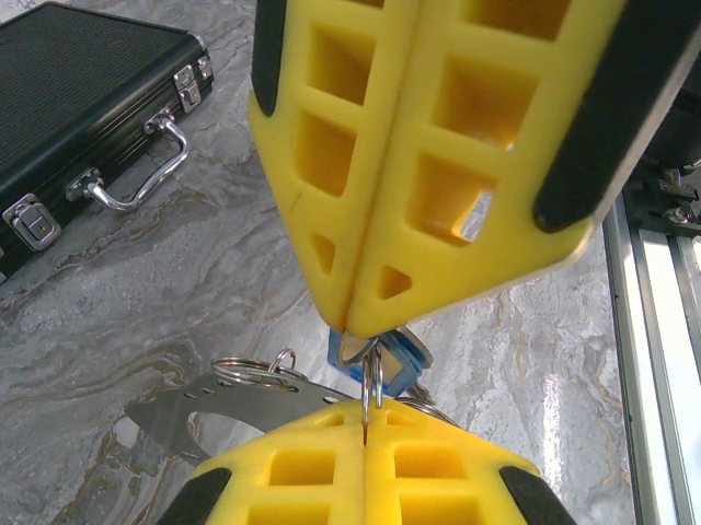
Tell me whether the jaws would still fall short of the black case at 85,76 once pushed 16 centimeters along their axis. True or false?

true

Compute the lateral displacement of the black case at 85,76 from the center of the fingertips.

With respect to the gripper tips, the lateral displacement of the black case at 85,76 is 24.3 centimeters to the left.

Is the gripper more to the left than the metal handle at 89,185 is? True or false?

false

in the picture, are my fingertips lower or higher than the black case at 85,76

In the picture, the fingertips appear lower than the black case at 85,76.

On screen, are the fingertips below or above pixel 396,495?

The fingertips appear above pixel 396,495 in the 2D image.

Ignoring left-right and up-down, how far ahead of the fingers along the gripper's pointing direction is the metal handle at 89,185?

Ignoring sideways offset, the metal handle at 89,185 is ahead of the fingertips along the approach axis by 26.3 centimeters.

